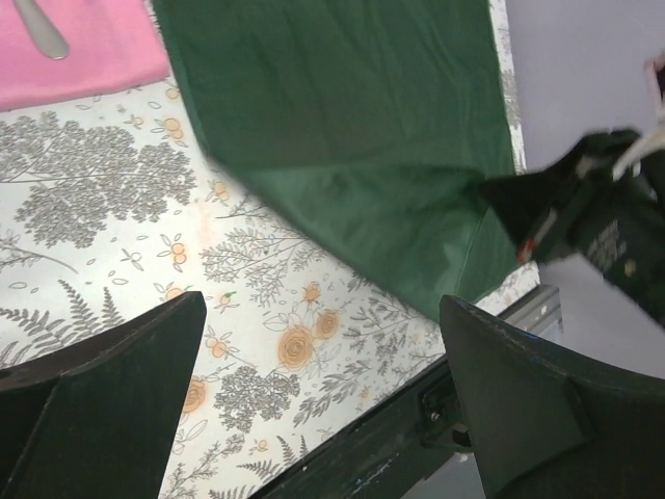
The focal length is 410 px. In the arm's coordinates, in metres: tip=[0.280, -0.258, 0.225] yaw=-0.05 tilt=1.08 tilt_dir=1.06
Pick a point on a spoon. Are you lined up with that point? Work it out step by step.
Spoon: at (52, 44)
Going straight down, the gripper lands at: (151, 282)
Gap right in the image: about -0.069 m
Gap up in the image: about 0.157 m
Image right, in the arm's axes = (cos(yaw), sin(yaw)) = (cos(-0.05), sin(-0.05)) = (0.999, -0.050)
Image up, in the arm's axes = (-sin(yaw), cos(yaw)) = (0.050, 0.999)
Move = gap right * image right + gap up * image up = -0.069 * (0.999, -0.050) + 0.157 * (0.050, 0.999) = (-0.061, 0.160) m
New position = tip + move = (0.280, -0.258) + (-0.061, 0.160) = (0.219, -0.098) m
Length of the move = sqrt((-0.061)^2 + 0.160^2) = 0.171 m
Lined up (within 0.02 m)? 0.171 >= 0.02, so no
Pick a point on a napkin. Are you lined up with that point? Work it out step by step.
Napkin: at (116, 51)
Going straight down, the gripper lands at: (151, 282)
Gap right in the image: about -0.033 m
Gap up in the image: about 0.163 m
Image right, in the arm's axes = (cos(yaw), sin(yaw)) = (cos(-0.05), sin(-0.05)) = (0.999, -0.050)
Image up, in the arm's axes = (-sin(yaw), cos(yaw)) = (0.050, 0.999)
Move = gap right * image right + gap up * image up = -0.033 * (0.999, -0.050) + 0.163 * (0.050, 0.999) = (-0.025, 0.164) m
New position = tip + move = (0.280, -0.258) + (-0.025, 0.164) = (0.255, -0.094) m
Length of the move = sqrt((-0.025)^2 + 0.164^2) = 0.166 m
Lined up (within 0.02 m)? 0.166 >= 0.02, so no
